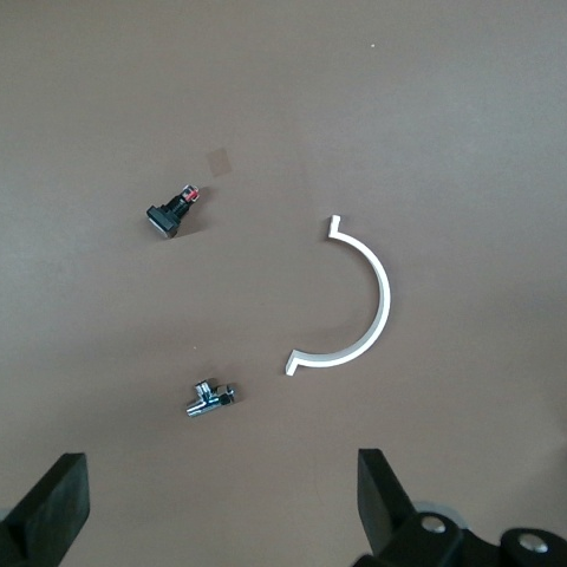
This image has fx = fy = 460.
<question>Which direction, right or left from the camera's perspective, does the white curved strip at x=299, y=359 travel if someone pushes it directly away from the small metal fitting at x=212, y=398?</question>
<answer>Right.</answer>
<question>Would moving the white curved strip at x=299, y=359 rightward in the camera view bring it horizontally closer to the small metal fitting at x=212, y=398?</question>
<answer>No.</answer>
